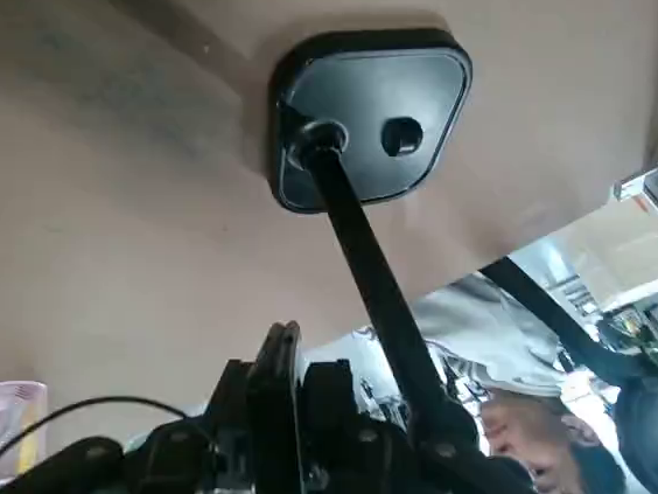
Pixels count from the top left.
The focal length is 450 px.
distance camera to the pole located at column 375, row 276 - 21 cm
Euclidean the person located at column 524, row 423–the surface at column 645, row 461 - 21 cm
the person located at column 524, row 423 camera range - 78 cm
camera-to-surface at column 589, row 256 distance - 203 cm
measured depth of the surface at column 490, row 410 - 83 cm
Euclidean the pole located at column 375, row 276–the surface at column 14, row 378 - 43 cm
